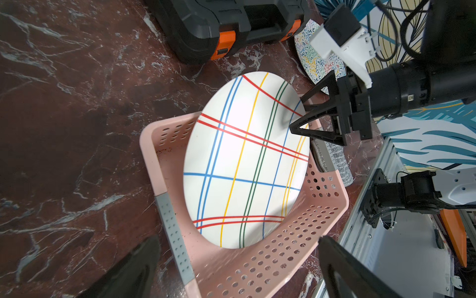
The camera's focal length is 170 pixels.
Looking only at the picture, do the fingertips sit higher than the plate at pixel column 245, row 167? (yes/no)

No

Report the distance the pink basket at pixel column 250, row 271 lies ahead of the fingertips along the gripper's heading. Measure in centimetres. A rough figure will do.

Around 7 centimetres

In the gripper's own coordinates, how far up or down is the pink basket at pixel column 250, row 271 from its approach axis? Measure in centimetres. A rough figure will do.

16 centimetres down

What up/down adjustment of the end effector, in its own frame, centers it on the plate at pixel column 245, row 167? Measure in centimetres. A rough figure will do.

4 centimetres down

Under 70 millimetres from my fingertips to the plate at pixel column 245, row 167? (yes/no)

No

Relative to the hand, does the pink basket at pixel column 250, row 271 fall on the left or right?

Right

